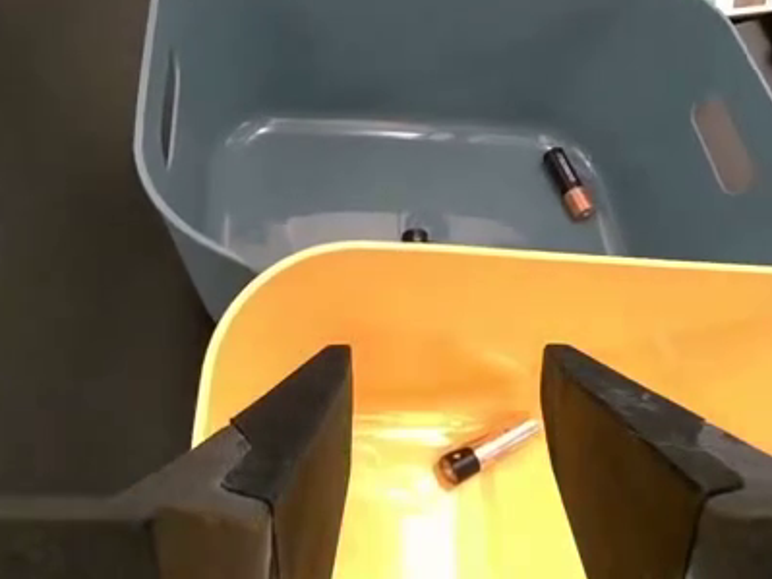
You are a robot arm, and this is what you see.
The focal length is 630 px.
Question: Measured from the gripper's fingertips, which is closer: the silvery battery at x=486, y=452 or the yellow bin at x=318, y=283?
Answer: The yellow bin.

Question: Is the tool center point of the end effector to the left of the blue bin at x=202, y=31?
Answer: No.

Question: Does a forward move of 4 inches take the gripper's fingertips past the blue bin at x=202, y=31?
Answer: No.

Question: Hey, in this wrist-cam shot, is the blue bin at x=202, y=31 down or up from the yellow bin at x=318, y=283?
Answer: Up.

